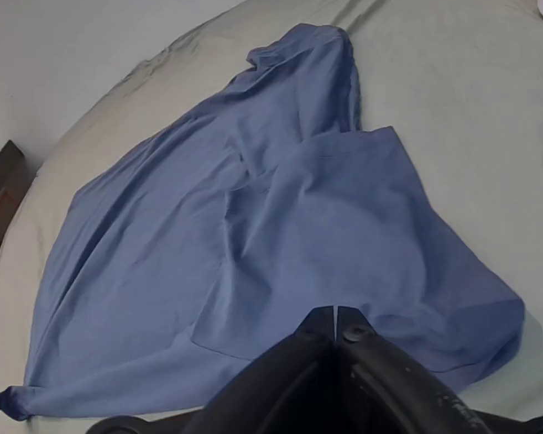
What depth does the camera see point (503, 156) at?
0.191 m
So how far is point (277, 263) from point (267, 339)?
0.056 m
Can you estimate how far point (172, 327) is from point (499, 101)?
0.363 m
What's the depth to point (267, 339)?
0.206 m
Can you tell how far point (172, 327) is from the camera?
0.274 m
what is distance of point (499, 101) to the camera
0.217 m
How far does point (323, 83) lie from the point of view of this shot?
0.332 m
How much distance lies between point (323, 83) and point (503, 156), point to point?
0.215 m
